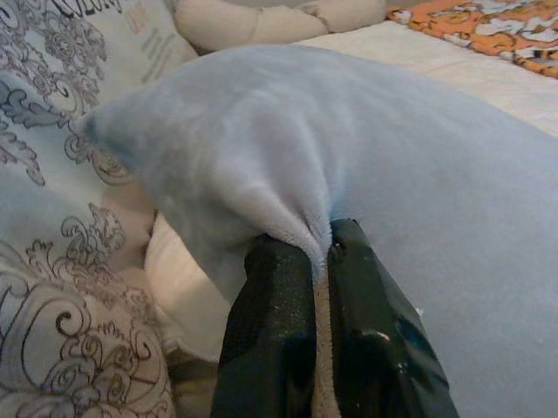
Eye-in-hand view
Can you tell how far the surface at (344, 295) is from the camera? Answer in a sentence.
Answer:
From the viewpoint of this photo, the surface at (344, 295) is 6.5 centimetres away.
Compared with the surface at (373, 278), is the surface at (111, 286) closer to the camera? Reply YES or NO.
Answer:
NO.
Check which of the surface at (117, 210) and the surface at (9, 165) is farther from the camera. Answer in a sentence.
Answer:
As for the surface at (117, 210) and the surface at (9, 165), the farther away is the surface at (117, 210).
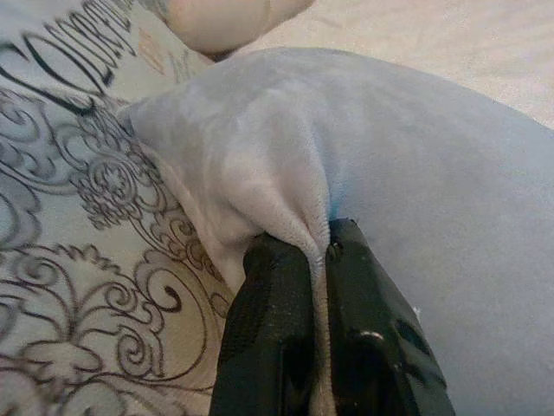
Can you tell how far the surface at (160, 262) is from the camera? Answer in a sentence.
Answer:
From the viewpoint of this photo, the surface at (160, 262) is 17.2 centimetres away.
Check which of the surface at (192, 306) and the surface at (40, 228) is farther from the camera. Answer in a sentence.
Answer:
As for the surface at (192, 306) and the surface at (40, 228), the farther away is the surface at (192, 306).
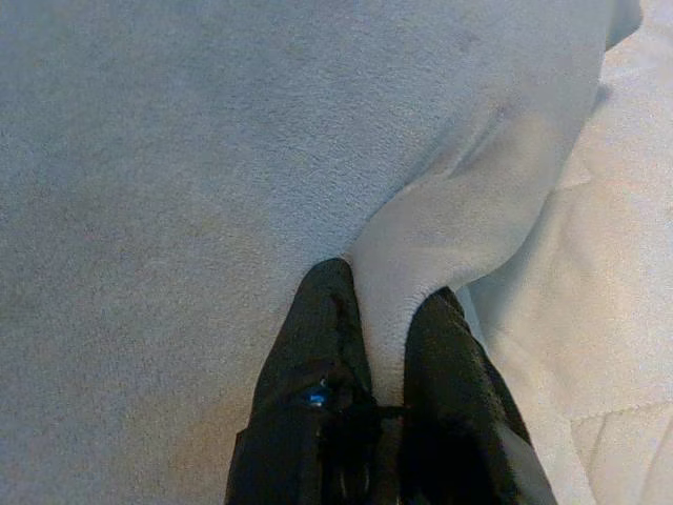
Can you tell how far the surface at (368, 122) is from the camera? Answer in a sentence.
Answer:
From the viewpoint of this photo, the surface at (368, 122) is 10.5 centimetres away.
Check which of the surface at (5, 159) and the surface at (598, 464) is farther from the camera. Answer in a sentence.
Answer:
As for the surface at (5, 159) and the surface at (598, 464), the farther away is the surface at (598, 464).
